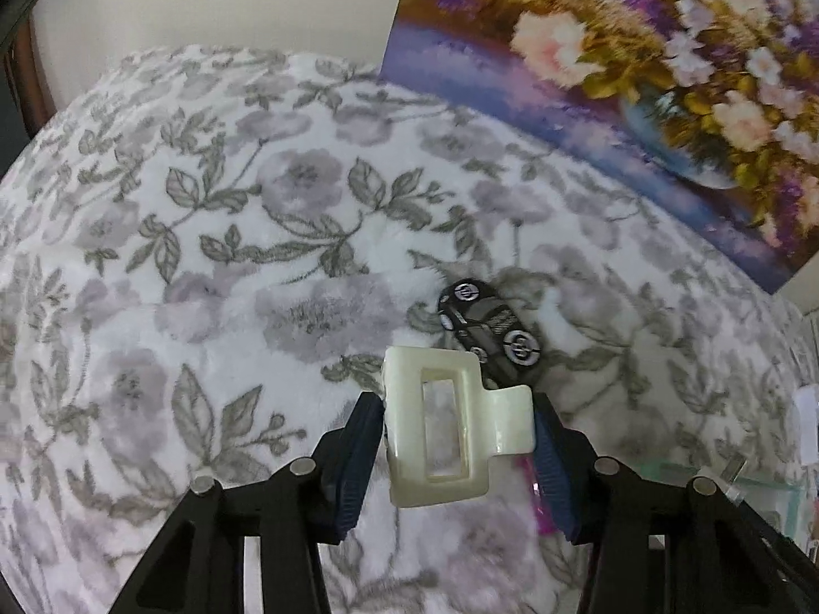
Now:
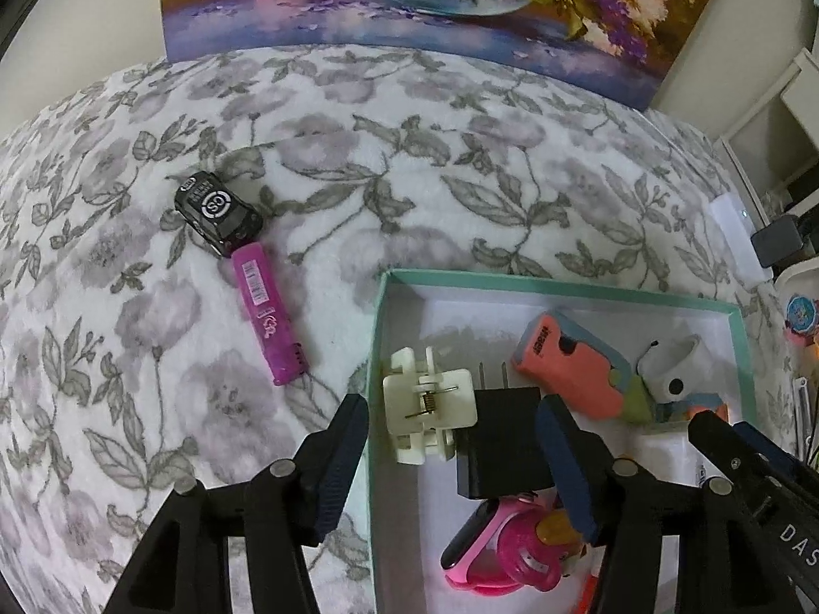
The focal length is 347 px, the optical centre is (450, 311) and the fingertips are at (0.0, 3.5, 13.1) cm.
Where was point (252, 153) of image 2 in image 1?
[534, 283]
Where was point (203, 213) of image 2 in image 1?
[506, 353]
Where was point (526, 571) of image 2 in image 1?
out of view
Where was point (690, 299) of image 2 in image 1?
[770, 478]
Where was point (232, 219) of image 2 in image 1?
[535, 371]
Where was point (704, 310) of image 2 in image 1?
[776, 490]
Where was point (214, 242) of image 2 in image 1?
[500, 380]
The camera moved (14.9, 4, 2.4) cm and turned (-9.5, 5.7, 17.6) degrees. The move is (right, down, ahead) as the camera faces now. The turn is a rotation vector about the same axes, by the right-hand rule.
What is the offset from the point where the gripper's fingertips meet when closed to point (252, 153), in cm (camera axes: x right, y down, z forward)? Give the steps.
Same point in image 1: (534, 283)
Lens distortion: too large to triangulate
Depth by eye: about 18.6 cm
Right of the camera: about -13.1 cm
Down from the camera: about -10.5 cm
Offset = (right, down, depth) - fingertips = (-13.1, -10.5, 18.6) - (0.0, 3.5, 13.1) = (-13.1, -14.0, 5.5) cm
Between the fingers? no
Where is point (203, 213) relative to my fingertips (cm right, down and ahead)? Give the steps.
Same point in image 1: (506, 353)
Lens distortion: too large to triangulate
Depth by eye: about 15.1 cm
Right of the camera: about -13.7 cm
Down from the camera: about -5.4 cm
Offset = (right, down, depth) - fingertips = (-13.7, -5.4, 15.1) - (0.0, 3.5, 13.1) = (-13.7, -8.9, 2.0) cm
Between the fingers? no
